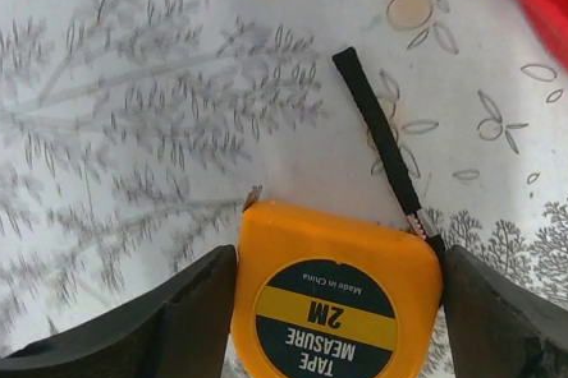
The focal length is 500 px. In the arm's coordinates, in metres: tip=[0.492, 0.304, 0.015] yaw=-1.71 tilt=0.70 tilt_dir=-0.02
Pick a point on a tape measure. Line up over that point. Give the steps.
Tape measure: pixel (338, 299)
Going straight down, the gripper lands at: (338, 258)
Gap right in the picture: about 0.001 m
Gap up in the picture: about -0.008 m
Picture right, in the arm's axes = (cos(yaw), sin(yaw)) = (cos(-1.71), sin(-1.71)) = (-0.139, -0.990)
Picture up, in the arm's axes = (-sin(yaw), cos(yaw)) = (0.990, -0.139)
Move = gap right * picture right + gap up * picture up = 0.001 * (-0.139, -0.990) + (-0.008) * (0.990, -0.139) = (-0.008, 0.000) m
Target = tip + move = (0.492, 0.304) + (-0.008, 0.000) = (0.484, 0.304) m
Length of the move = sqrt((-0.008)^2 + 0.000^2) = 0.008 m
Already lined up (within 0.02 m)? 0.008 < 0.02, so yes
